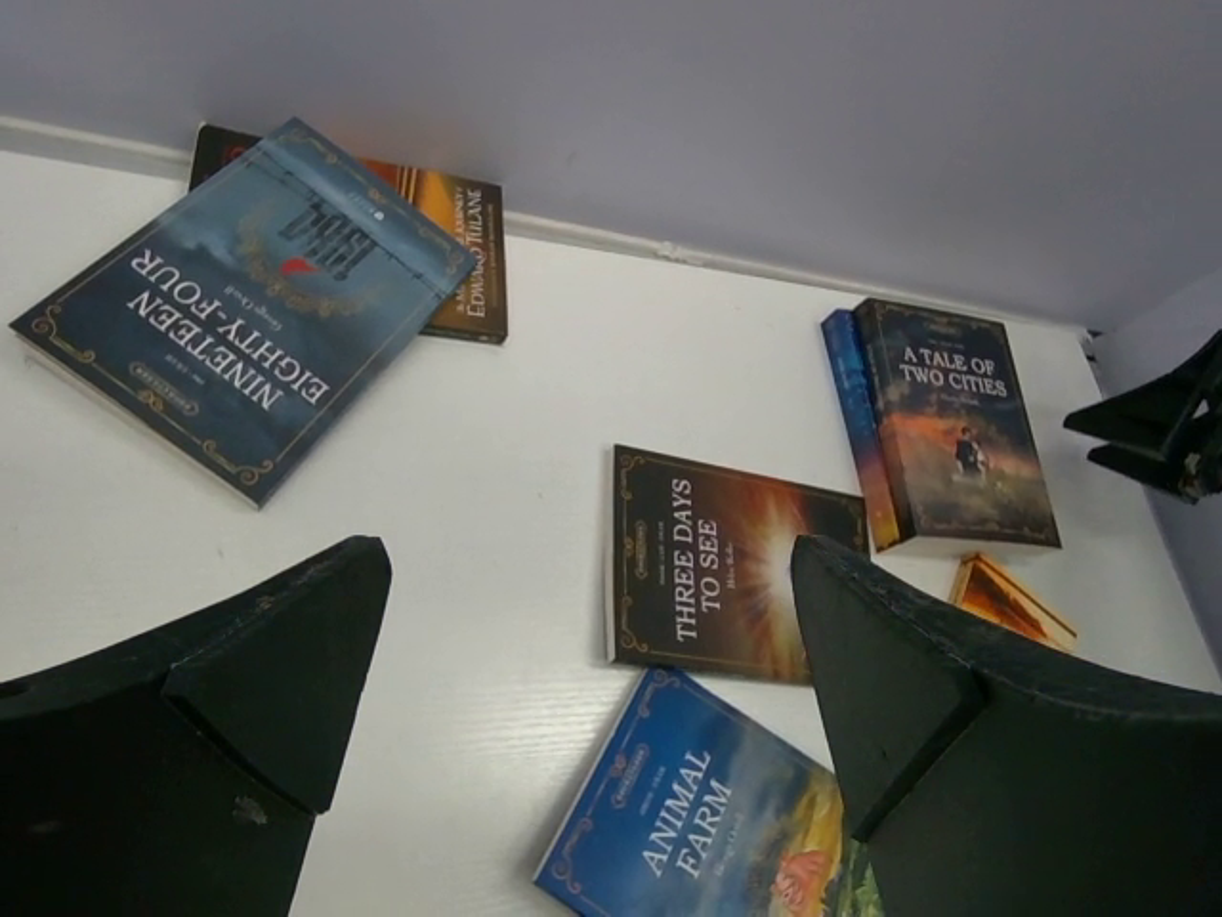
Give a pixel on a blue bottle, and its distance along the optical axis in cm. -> The camera can't see the blue bottle from here.
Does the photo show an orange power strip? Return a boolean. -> False
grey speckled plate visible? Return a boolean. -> False
